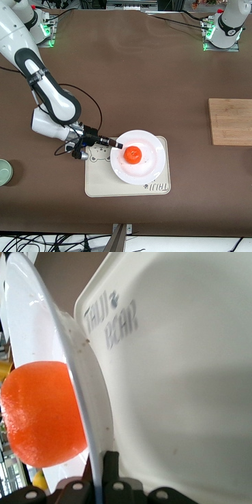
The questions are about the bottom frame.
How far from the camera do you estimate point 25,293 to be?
0.235 metres

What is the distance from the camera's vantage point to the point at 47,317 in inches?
9.59

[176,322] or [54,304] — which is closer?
[54,304]

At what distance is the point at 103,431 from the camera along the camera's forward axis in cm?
15.5

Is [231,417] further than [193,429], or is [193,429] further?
[193,429]

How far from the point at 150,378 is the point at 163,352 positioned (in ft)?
0.118

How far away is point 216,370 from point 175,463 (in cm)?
11.4

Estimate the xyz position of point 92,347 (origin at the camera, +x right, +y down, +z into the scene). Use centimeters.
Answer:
(-4.6, -4.3, 36.6)

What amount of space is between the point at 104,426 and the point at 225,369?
0.314 ft

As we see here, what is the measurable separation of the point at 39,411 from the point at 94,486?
3.30 inches

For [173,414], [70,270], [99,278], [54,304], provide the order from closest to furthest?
[54,304] → [173,414] → [99,278] → [70,270]

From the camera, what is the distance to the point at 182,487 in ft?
0.855

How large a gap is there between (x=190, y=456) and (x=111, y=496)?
14.6cm

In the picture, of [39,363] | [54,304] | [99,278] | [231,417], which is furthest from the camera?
[99,278]

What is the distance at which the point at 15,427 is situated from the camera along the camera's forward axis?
0.192 m

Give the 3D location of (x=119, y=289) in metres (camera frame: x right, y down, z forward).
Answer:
(-0.007, -0.094, 0.278)

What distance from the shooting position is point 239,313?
0.558 feet

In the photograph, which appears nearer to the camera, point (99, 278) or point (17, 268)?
point (17, 268)

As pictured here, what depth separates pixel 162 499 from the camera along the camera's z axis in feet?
0.354

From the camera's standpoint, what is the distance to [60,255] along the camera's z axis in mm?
411

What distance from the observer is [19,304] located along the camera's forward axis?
0.820 feet

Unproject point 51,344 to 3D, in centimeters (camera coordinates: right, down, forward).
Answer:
(-7.6, -3.4, 26.7)

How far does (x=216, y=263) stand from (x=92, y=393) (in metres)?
0.120
